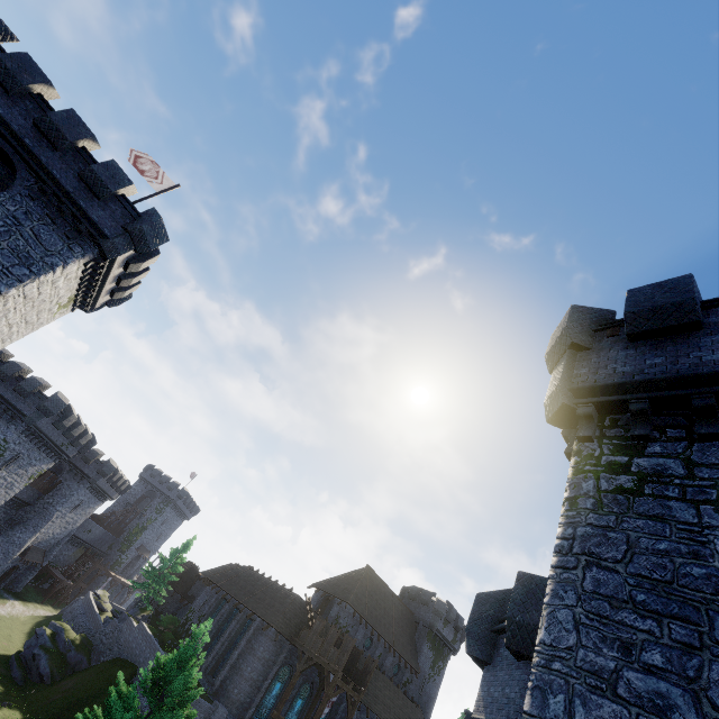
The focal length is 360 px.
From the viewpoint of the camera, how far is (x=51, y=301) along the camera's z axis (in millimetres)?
19531

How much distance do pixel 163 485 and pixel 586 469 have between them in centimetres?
8486

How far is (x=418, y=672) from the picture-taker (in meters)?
43.8

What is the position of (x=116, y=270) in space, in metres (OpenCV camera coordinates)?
(-13.64, -5.01, 20.16)

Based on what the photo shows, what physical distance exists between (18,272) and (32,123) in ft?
22.8

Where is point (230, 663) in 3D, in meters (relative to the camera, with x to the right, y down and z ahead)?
(-10.74, 25.37, 30.02)

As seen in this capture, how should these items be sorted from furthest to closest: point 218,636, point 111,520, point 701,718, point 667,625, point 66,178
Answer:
point 111,520, point 218,636, point 66,178, point 667,625, point 701,718

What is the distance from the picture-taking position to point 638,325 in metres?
8.72

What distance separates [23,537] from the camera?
1697 inches

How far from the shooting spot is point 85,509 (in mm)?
51875

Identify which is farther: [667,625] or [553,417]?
[553,417]

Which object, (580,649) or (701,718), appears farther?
(580,649)

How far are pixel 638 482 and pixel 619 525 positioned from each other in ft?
3.14

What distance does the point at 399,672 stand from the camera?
140 ft

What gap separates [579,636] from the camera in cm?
536

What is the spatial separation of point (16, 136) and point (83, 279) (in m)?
6.44

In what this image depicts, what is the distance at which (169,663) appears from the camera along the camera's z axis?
14.7 m

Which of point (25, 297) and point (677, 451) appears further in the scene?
point (25, 297)

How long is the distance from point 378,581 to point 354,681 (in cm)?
1812

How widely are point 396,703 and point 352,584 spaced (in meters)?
12.1

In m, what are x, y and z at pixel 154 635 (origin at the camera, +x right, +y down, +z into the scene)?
(-20.30, 27.31, 35.59)

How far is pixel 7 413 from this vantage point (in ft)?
107

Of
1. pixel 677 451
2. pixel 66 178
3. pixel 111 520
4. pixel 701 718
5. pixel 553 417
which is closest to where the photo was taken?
pixel 701 718
